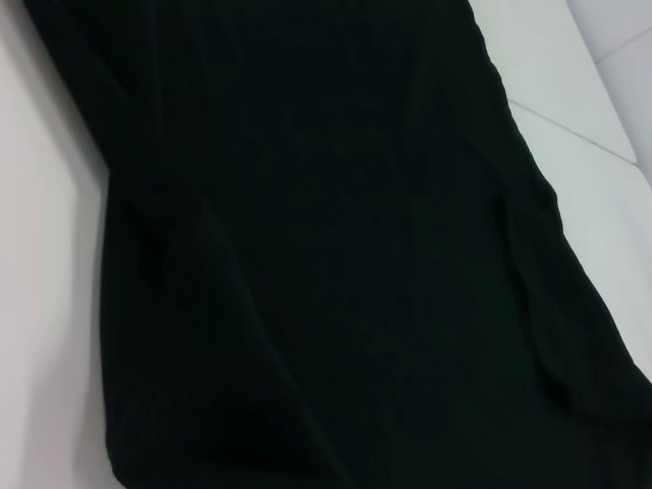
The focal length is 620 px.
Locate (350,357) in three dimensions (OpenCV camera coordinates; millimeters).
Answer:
(16, 54, 308)

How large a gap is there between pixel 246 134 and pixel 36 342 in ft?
0.514

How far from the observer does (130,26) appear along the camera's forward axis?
290mm

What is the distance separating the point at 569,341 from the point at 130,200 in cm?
36.8

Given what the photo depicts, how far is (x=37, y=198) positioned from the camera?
0.760 ft

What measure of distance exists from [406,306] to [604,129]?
640 mm

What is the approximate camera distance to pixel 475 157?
50.7 cm

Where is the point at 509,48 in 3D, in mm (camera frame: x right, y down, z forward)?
(216, -227, 710)

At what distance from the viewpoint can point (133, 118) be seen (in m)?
0.268

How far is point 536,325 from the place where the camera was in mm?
458

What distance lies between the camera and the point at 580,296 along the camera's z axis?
526 mm

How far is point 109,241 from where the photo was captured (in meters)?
0.240

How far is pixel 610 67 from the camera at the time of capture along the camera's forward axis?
3.209ft

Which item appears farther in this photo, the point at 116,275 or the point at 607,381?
the point at 607,381

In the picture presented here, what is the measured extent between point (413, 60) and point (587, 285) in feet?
0.805

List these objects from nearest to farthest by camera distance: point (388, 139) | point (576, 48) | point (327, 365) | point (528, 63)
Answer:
1. point (327, 365)
2. point (388, 139)
3. point (528, 63)
4. point (576, 48)

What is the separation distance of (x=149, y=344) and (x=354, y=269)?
0.138 m

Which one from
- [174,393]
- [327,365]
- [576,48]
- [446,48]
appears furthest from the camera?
[576,48]

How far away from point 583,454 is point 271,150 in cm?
30.2

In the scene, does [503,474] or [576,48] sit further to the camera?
[576,48]

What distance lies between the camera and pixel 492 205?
496 millimetres

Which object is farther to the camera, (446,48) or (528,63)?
(528,63)

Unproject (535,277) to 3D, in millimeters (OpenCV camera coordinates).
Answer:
(171, 23, 494)
